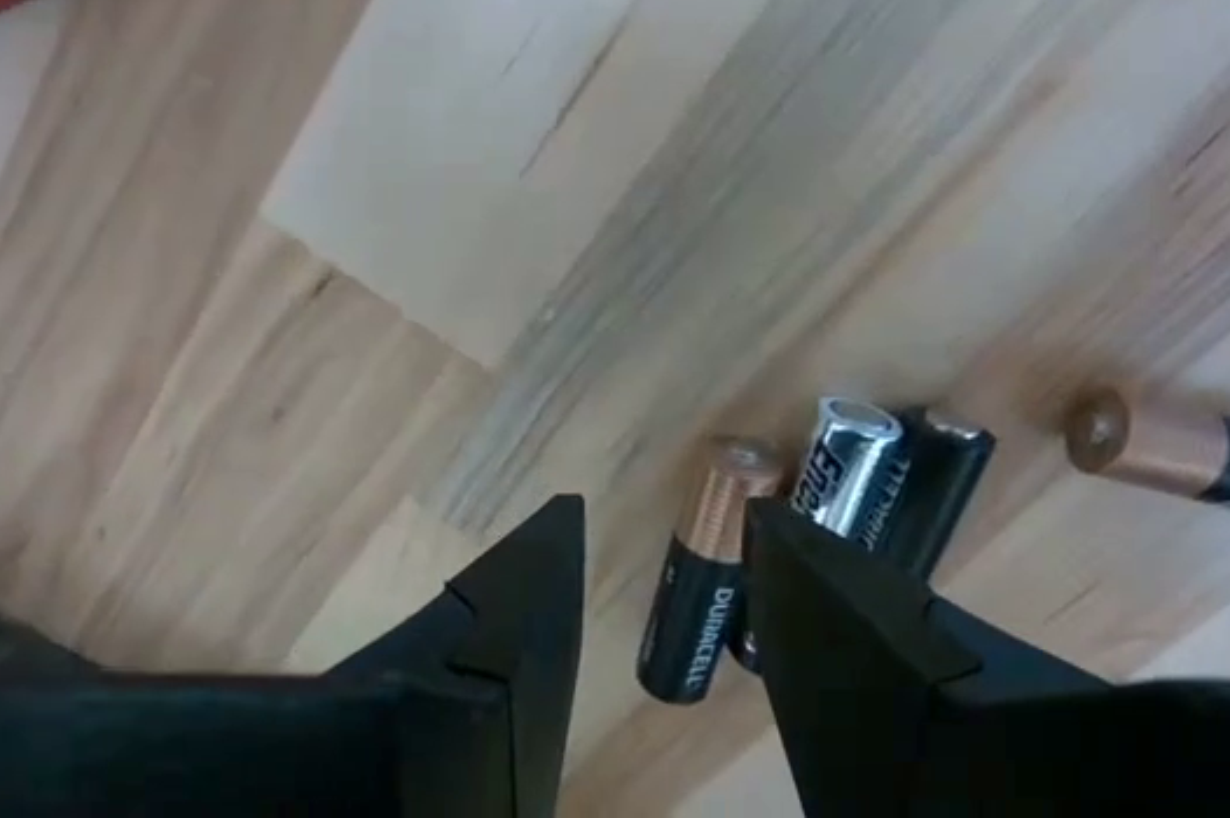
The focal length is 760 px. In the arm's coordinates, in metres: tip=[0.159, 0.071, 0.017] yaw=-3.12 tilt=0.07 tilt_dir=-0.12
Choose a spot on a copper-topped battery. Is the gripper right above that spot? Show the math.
Copper-topped battery: at (742, 466)
Going straight down, the gripper lands at: (669, 474)
Gap right in the picture: about 0.011 m
Gap up in the picture: about 0.006 m
Picture right, in the arm's axes = (cos(yaw), sin(yaw)) = (cos(-3.12), sin(-3.12)) = (-1.000, -0.022)
Picture up, in the arm's axes = (-sin(yaw), cos(yaw)) = (0.022, -1.000)
Move = gap right * picture right + gap up * picture up = 0.011 * (-1.000, -0.022) + 0.006 * (0.022, -1.000) = (-0.011, -0.006) m
New position = tip + move = (0.159, 0.071) + (-0.011, -0.006) = (0.148, 0.065) m
Distance to move = sqrt((-0.011)^2 + (-0.006)^2) = 0.013 m
Lined up (within 0.02 m)? 0.013 < 0.02, so yes
